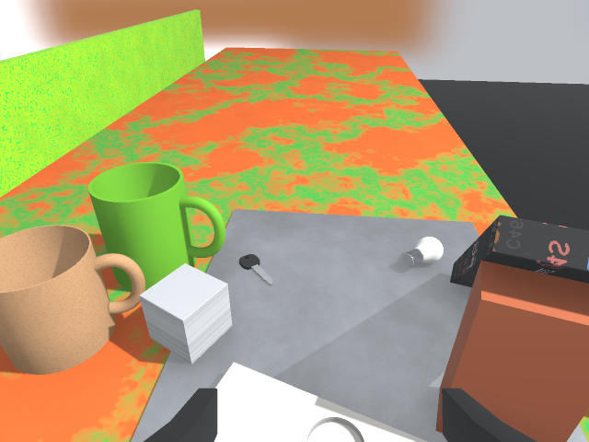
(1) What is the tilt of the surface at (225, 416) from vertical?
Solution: 90 degrees.
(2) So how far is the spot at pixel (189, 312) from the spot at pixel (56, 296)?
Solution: 8.5cm.
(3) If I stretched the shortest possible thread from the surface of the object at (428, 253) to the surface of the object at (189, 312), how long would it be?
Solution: 17.1cm.
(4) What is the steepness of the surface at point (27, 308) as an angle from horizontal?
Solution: 90 degrees.
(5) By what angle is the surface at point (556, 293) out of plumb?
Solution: 90 degrees.
